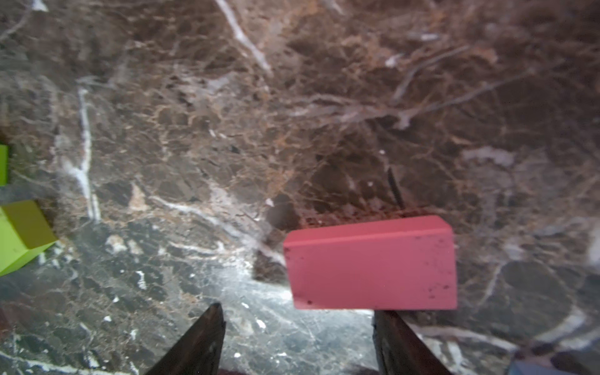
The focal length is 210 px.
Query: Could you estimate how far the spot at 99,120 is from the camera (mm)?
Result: about 111 mm
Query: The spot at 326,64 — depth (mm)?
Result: about 79 mm
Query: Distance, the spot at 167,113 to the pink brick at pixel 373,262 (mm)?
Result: about 110 mm
